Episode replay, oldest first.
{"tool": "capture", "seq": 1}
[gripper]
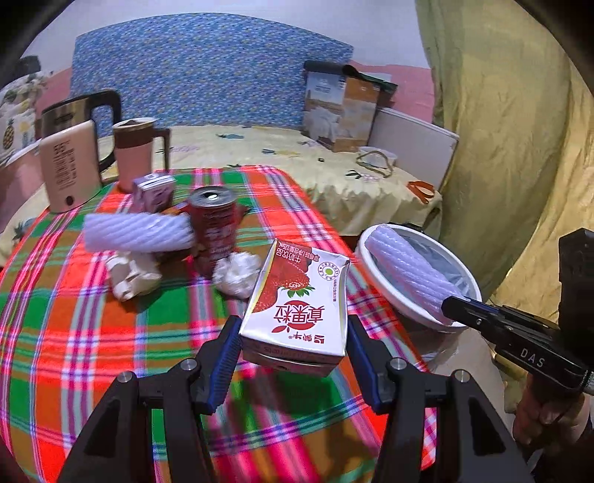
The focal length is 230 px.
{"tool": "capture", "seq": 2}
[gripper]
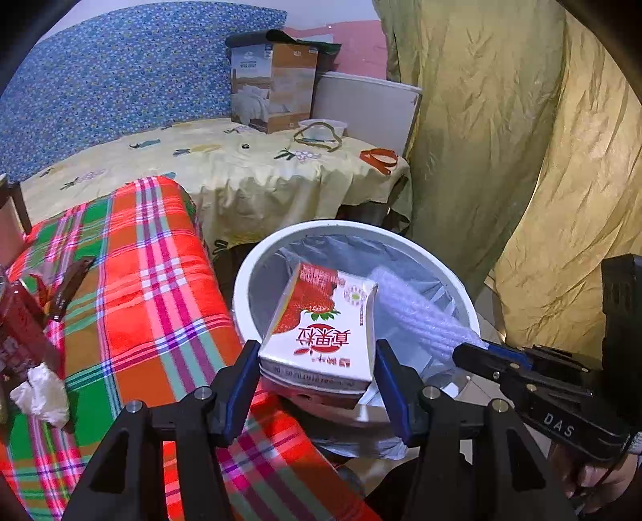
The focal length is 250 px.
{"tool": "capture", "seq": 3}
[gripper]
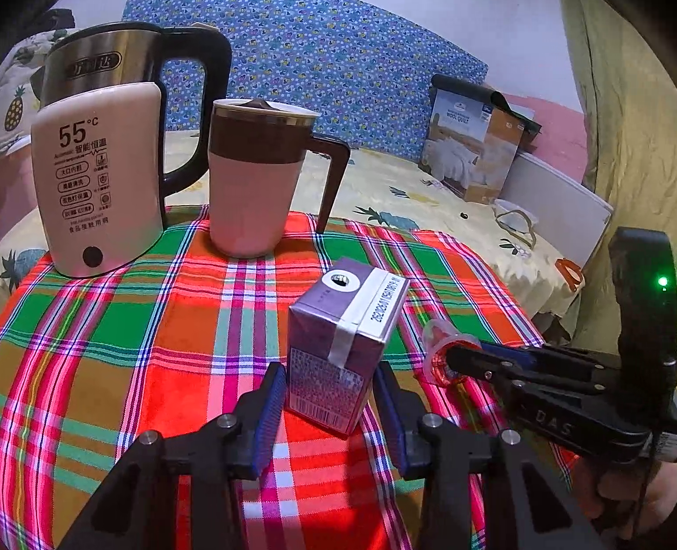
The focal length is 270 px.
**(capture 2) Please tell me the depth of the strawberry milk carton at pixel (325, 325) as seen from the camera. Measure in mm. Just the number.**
116

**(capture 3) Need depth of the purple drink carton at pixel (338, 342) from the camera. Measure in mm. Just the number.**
100

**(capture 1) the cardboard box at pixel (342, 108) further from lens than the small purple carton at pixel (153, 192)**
Yes

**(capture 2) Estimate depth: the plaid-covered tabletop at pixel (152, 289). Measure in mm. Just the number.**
182

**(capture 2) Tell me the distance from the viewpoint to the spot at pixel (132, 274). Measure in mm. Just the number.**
187

